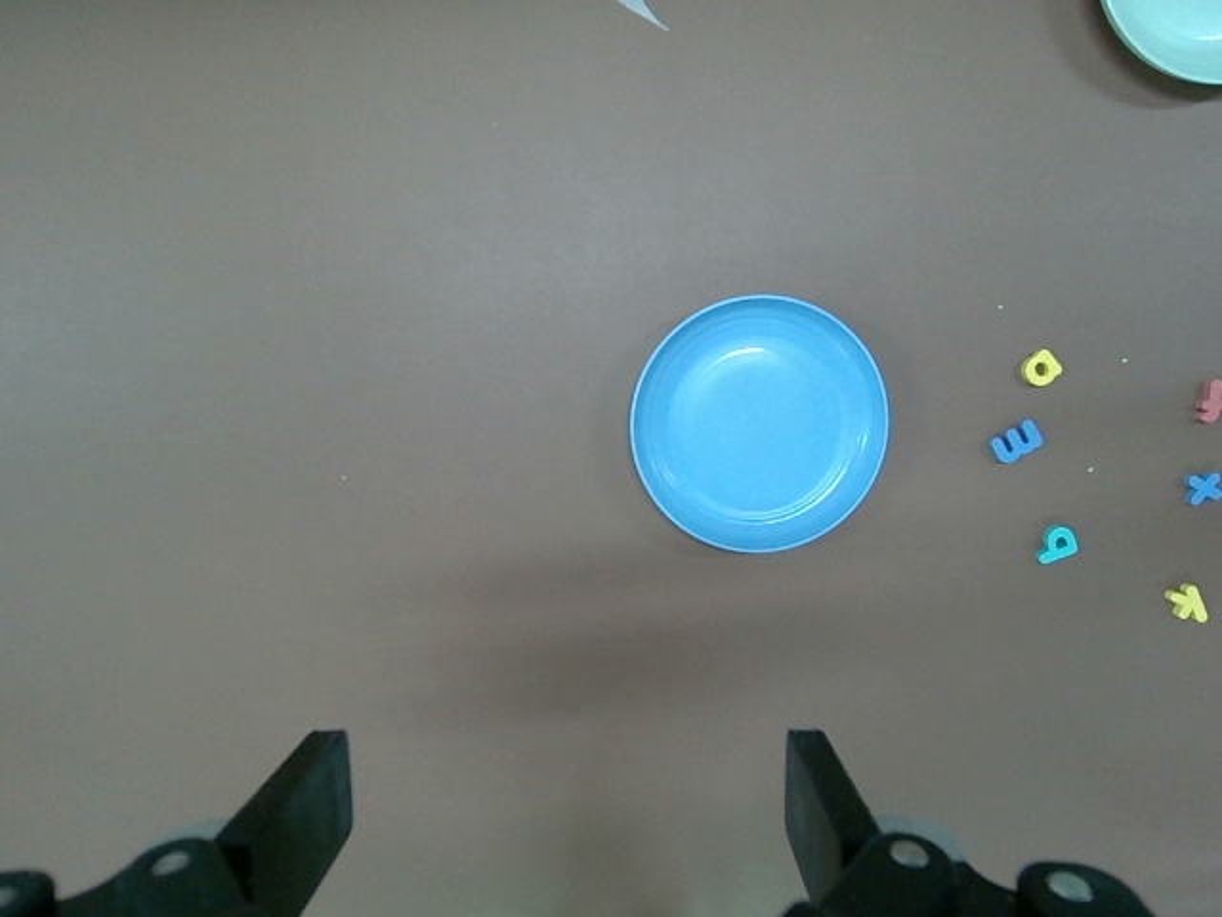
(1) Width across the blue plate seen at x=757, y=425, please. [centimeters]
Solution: ~19.7 centimetres.
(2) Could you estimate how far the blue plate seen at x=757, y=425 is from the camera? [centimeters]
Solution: ~58.1 centimetres.
